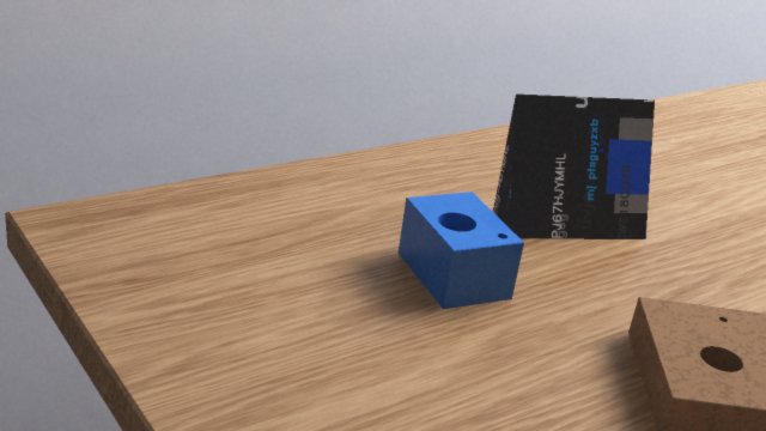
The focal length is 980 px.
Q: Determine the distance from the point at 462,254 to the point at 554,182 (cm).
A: 14.0 cm
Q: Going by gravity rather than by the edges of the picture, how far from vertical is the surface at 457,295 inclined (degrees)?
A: 0 degrees
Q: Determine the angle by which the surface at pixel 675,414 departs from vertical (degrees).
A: 0 degrees
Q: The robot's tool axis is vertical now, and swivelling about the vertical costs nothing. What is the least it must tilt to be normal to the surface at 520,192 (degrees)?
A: 67 degrees
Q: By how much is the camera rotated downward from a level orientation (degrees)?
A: 28 degrees
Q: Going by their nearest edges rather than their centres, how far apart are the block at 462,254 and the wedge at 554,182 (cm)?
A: 3.8 cm
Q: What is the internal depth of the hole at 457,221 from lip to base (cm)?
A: 1.1 cm
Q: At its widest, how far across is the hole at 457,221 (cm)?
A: 2.5 cm
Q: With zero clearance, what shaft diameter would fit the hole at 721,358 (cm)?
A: 2.3 cm
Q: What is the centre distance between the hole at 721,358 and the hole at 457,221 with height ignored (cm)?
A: 17.4 cm
